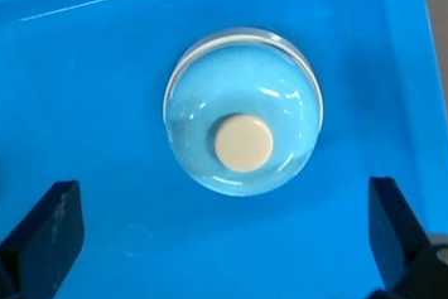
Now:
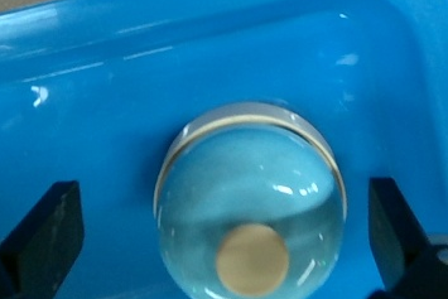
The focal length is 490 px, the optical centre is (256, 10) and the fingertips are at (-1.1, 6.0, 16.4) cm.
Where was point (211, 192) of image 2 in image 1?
[210, 94]
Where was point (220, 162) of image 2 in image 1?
[216, 70]
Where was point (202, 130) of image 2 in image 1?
[202, 48]
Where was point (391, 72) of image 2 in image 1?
out of view
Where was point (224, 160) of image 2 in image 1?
[220, 69]
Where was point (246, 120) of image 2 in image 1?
[238, 39]
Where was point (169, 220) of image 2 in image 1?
[176, 117]
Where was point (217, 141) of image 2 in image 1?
[214, 56]
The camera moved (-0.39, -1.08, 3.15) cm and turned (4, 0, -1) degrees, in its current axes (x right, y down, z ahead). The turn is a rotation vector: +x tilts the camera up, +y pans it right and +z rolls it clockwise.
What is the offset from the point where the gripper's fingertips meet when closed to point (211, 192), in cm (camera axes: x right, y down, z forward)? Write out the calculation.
Match in image 1: (210, 94)
Lens distortion: small
With the camera's turn undone = (210, 94) rotated by (-4, 0, 1) degrees = (208, 129)
Shift in y = 129 - 192 = -63 px
Pixels from centre = 129 - 10 = 119 px
Depth = (focal length * move down - pixels from centre * move ahead) / shift = (490 * (-1.08) - 119 * 3.15) / (-63) = (-529.2 - 374.85) / (-63) = -904.05 / (-63) = 14.3 cm
Right of the camera = (x - centre x) * depth / focal length = (211 - 256) * 14.3 / 490 = -1.3 cm
Down from the camera = (y - centre y) * depth / focal length = (192 - 10) * 14.3 / 490 = 5.3 cm
Offset = (right, down, depth) - fingertips = (-1.3, 5.3, 14.3) - (-1.1, 6.0, 16.4) = (-0.2, -0.7, -2.1) cm
If I closed now, would that point be between the fingertips? yes
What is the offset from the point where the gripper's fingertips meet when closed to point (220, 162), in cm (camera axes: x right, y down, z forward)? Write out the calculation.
Match in image 1: (216, 70)
Lens distortion: small
With the camera's turn undone = (216, 70) rotated by (-4, 0, 1) degrees = (214, 104)
Shift in y = 104 - 162 = -58 px
Pixels from centre = 104 - 10 = 94 px
Depth = (focal length * move down - pixels from centre * move ahead) / shift = (490 * (-1.08) - 94 * 3.15) / (-58) = (-529.2 - 296.1) / (-58) = -825.3 / (-58) = 14.2 cm
Right of the camera = (x - centre x) * depth / focal length = (220 - 256) * 14.2 / 490 = -1.0 cm
Down from the camera = (y - centre y) * depth / focal length = (162 - 10) * 14.2 / 490 = 4.4 cm
Offset = (right, down, depth) - fingertips = (-1.0, 4.4, 14.2) - (-1.1, 6.0, 16.4) = (0.1, -1.6, -2.2) cm
If I closed now, would that point be between the fingertips? no
